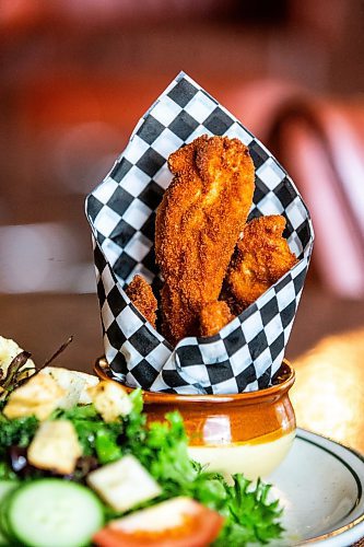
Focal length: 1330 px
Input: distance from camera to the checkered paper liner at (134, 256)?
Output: 83.1 cm
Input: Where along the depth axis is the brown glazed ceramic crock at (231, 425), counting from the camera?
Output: 73.7 cm
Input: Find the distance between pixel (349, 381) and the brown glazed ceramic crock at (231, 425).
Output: 30.4 cm
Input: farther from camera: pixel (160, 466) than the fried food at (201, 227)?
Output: no
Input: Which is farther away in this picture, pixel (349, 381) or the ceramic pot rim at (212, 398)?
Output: pixel (349, 381)
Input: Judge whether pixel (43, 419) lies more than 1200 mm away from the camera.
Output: no
